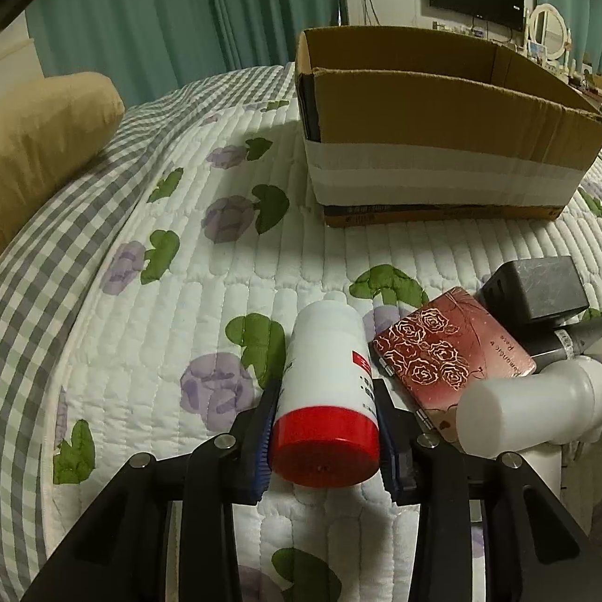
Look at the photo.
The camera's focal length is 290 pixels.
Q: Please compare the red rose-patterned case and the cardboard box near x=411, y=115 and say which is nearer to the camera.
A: The cardboard box
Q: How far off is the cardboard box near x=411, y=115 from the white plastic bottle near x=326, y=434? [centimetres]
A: 14.0 cm
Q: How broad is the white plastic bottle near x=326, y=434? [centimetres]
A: 3.1 cm
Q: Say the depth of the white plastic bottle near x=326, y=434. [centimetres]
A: 7.3 cm
